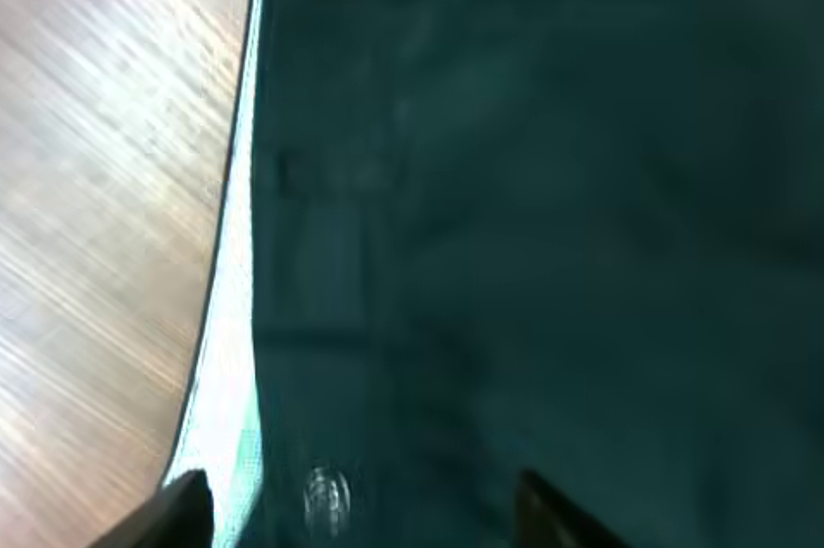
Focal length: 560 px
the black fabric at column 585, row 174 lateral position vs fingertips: Right by 74mm.
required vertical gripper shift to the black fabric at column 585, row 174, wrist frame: Up by 27mm.
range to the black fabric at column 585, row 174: 188mm.
